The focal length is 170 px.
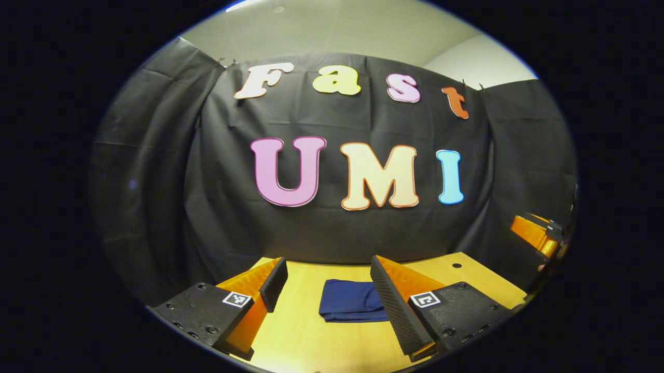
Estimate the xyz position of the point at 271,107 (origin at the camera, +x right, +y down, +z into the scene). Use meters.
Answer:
(-0.196, -0.305, 0.450)

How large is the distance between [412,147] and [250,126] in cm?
52.2

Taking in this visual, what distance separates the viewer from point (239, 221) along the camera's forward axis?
512 millimetres

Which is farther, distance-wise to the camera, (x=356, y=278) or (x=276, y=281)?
(x=356, y=278)

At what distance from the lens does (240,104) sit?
44.7 centimetres

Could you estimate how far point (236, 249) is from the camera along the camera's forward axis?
536mm

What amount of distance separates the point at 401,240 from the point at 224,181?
2.141 ft

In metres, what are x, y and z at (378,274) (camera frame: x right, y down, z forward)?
(0.032, 0.066, 0.098)

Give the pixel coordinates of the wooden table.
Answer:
(306, 336)

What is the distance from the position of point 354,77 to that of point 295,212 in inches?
21.18

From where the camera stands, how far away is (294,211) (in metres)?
0.502

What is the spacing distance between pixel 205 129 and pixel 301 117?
0.389 metres

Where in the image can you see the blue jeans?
(353, 306)

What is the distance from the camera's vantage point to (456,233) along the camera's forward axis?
1.709 feet

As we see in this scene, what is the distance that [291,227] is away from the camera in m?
0.512

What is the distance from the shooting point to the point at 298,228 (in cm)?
51.2

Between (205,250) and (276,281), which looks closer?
(276,281)

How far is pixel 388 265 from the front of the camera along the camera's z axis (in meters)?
0.102

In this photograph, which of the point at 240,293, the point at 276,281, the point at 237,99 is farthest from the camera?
the point at 237,99
